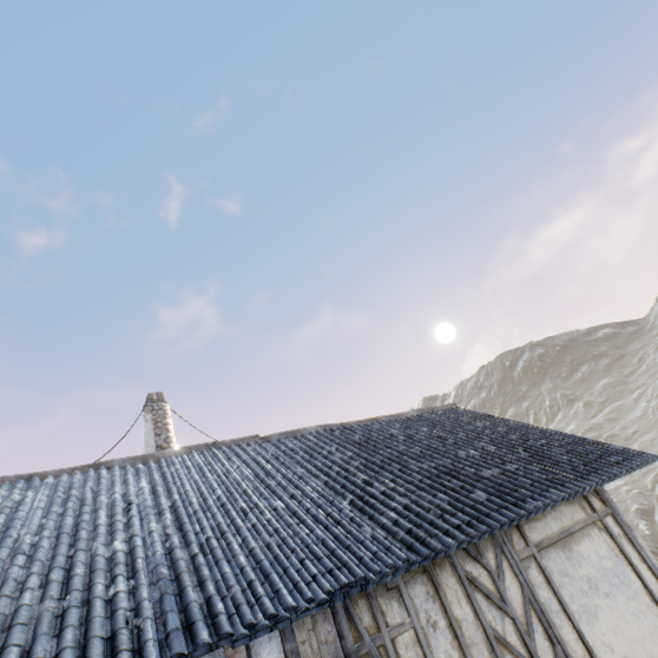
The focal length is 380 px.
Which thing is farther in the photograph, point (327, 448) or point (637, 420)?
point (637, 420)

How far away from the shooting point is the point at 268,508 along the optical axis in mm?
4936

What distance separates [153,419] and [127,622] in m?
8.12

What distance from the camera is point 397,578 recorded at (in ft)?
14.1

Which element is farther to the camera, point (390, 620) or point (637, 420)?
point (637, 420)

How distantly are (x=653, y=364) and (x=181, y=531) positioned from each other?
284 feet

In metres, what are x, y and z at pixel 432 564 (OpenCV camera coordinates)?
(1.27, 2.95, 4.59)

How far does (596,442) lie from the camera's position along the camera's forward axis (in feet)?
24.6

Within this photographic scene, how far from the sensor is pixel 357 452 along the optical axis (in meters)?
7.04

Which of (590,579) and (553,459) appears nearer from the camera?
(590,579)

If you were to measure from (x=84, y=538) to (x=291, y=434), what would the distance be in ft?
14.5

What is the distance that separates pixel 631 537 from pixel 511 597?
298cm

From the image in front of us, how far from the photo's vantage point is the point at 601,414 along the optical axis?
6437 cm

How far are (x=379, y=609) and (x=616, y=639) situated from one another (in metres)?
3.50

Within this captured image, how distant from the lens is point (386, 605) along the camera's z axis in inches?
161

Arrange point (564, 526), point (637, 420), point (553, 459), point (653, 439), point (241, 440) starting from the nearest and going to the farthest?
point (564, 526), point (553, 459), point (241, 440), point (653, 439), point (637, 420)

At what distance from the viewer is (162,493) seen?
539 cm

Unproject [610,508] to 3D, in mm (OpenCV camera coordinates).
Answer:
(4743, 3077, 6366)

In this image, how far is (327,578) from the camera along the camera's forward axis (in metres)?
3.58

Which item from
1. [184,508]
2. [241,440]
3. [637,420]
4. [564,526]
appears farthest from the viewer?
[637,420]

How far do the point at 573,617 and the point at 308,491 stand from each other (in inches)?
149

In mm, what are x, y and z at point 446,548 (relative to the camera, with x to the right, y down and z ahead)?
(1303, 2477, 4140)

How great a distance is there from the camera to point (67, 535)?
169 inches
